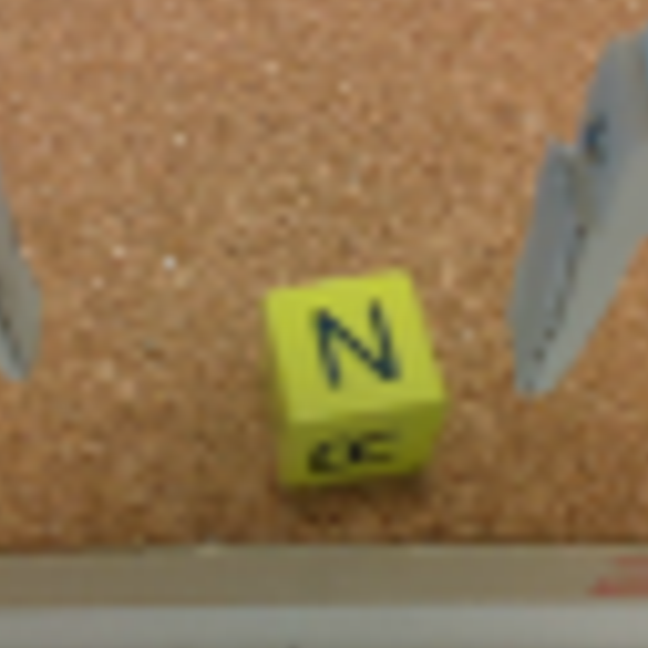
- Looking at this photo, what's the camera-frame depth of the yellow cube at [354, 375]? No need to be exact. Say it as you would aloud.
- twenty-three centimetres
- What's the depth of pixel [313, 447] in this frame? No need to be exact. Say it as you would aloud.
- twenty-four centimetres
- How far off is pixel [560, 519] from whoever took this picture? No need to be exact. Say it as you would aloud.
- twenty-six centimetres
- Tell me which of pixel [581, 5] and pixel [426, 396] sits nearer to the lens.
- pixel [426, 396]
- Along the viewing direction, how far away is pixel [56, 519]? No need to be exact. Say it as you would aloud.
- twenty-five centimetres
